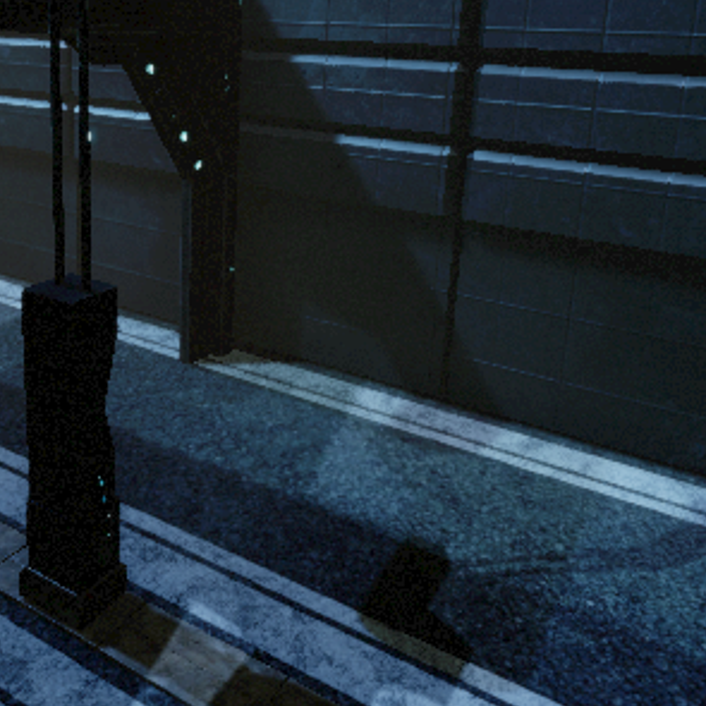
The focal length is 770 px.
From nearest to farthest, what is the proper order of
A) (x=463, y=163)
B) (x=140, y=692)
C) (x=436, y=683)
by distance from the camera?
(x=140, y=692) → (x=436, y=683) → (x=463, y=163)

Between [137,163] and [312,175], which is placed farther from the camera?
[137,163]

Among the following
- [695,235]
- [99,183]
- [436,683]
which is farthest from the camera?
[99,183]

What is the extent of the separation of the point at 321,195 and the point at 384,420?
2739 millimetres

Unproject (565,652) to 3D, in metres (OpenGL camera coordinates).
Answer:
(1.48, -2.06, -6.29)

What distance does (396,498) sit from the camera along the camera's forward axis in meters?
7.81

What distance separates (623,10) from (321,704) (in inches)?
251

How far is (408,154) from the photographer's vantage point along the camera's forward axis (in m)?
8.54

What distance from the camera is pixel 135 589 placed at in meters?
6.35

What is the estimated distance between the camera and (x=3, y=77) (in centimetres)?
1085

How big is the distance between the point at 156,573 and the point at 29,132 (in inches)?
299

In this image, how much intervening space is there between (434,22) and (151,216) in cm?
501

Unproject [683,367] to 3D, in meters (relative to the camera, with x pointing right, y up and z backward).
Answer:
(3.27, -0.04, -8.36)

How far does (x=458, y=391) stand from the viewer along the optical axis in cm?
955

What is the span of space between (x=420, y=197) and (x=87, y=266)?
461cm

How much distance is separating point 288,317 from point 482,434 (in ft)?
9.46

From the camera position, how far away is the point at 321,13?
27.4 ft

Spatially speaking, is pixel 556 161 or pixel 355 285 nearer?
pixel 556 161

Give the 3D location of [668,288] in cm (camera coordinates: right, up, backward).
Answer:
(311, 74, -813)

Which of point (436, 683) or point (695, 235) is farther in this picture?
point (695, 235)

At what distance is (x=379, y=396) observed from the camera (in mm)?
9743

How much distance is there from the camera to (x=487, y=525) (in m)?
7.59

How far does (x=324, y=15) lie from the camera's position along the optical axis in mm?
8357
